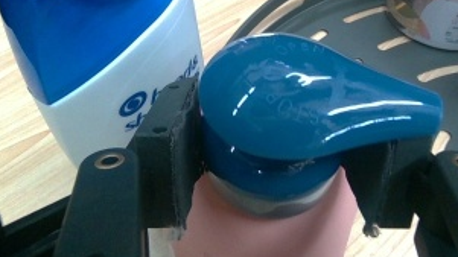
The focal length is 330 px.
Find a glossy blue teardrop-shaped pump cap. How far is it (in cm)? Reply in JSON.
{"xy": [298, 105], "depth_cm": 7.6}
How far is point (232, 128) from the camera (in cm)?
7.8
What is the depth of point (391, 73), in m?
0.254
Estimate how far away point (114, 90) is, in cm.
9.2
